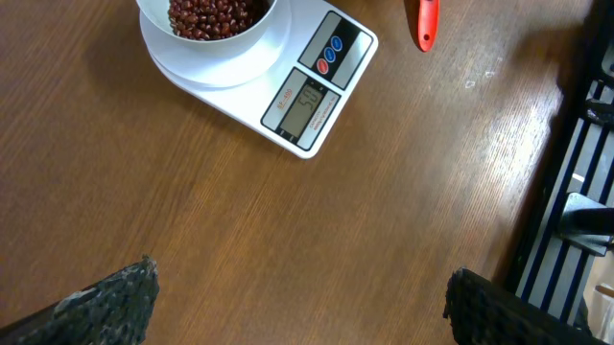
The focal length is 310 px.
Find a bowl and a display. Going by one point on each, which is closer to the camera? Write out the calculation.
Bowl: at (231, 46), depth ~ 25.9 cm
Display: at (303, 108), depth ~ 30.7 cm
Comparison: 25.9 < 30.7
Closer to the camera: bowl
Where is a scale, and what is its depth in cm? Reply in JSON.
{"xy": [280, 86], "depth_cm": 30.5}
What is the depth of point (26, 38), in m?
0.323
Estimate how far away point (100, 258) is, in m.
0.295
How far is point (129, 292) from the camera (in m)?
0.080
